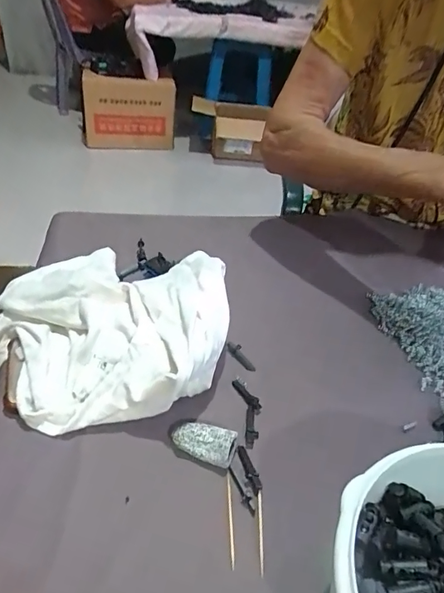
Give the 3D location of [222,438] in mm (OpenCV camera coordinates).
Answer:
(0, 103, 324)

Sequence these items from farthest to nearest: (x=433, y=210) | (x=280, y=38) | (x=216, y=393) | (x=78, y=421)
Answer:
(x=280, y=38)
(x=433, y=210)
(x=216, y=393)
(x=78, y=421)

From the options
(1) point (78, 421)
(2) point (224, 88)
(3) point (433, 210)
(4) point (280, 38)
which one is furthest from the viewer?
(2) point (224, 88)

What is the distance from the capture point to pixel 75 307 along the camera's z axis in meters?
0.394

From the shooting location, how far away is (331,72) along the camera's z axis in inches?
19.86

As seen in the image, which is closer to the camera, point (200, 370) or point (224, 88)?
point (200, 370)

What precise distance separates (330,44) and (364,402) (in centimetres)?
37.0

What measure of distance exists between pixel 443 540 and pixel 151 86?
201.4 cm

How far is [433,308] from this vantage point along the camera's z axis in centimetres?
47.0

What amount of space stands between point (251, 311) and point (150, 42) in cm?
178.6

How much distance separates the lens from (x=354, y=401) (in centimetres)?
38.6

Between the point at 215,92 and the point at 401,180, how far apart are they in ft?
6.910

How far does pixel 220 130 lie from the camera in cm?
193.0

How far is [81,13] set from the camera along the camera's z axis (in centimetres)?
191.4

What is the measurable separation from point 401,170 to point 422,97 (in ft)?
0.594

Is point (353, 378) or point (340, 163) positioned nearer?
point (353, 378)

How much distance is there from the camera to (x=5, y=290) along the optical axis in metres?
0.437

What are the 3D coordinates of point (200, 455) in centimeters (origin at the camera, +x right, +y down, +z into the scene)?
(-1.5, 11.5, 32.2)

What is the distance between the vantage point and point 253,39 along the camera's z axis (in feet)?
5.777

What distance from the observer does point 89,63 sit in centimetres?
203.4

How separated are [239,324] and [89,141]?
6.117ft

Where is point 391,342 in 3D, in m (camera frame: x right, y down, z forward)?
(0.166, 0.045, 0.438)

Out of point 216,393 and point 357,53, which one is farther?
point 357,53
